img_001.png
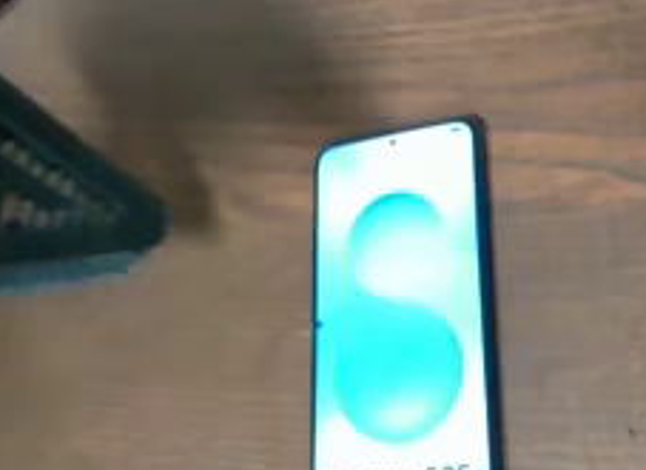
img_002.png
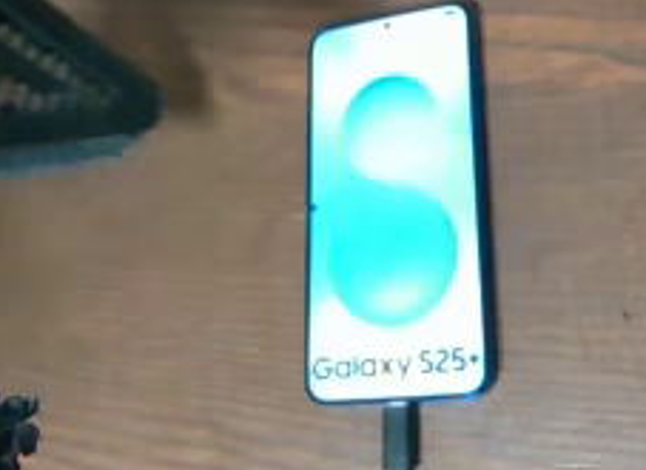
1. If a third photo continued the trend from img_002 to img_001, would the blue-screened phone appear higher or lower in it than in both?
Lower
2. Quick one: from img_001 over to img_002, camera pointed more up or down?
Down
